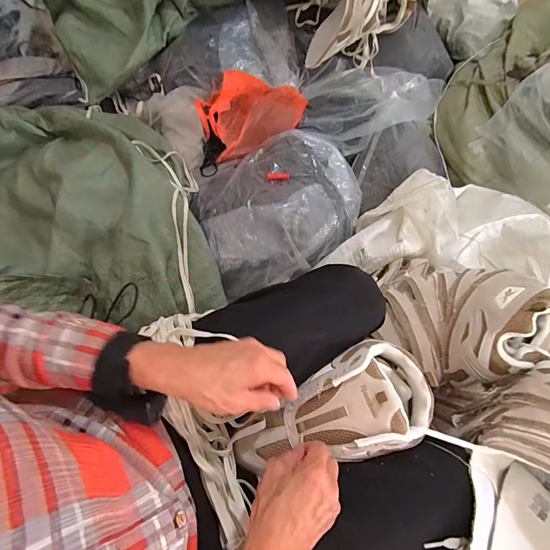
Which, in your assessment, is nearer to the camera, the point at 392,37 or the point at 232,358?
the point at 232,358

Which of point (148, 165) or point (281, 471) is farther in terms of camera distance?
point (148, 165)

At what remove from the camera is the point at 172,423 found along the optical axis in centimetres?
34.8

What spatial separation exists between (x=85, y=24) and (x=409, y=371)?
1.101 m

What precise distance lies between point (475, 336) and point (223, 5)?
1.061 meters

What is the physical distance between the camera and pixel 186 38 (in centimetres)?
87.5

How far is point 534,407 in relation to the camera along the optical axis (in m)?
0.368

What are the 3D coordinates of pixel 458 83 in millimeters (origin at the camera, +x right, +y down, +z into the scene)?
(502, -525, 919)

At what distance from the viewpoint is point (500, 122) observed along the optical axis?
2.667 feet

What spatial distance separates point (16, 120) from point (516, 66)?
120.7 cm

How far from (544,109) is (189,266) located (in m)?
0.875

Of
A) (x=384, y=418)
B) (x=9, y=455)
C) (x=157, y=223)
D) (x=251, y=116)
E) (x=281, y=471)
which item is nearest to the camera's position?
(x=9, y=455)

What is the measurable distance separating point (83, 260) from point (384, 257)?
0.623 m

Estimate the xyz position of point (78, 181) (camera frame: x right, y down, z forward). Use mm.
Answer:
(-403, -190, 687)

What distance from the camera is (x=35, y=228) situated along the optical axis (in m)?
0.809

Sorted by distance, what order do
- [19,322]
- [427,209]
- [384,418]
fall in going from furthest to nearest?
[427,209] → [384,418] → [19,322]

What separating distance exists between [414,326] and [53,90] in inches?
40.29

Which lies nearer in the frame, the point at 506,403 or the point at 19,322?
the point at 19,322

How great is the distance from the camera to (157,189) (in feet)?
2.122

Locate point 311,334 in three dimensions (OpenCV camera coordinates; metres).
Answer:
(0.047, 0.075, 0.424)

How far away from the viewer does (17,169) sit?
78.1cm

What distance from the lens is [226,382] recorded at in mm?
290

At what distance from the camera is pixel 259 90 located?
33.86 inches
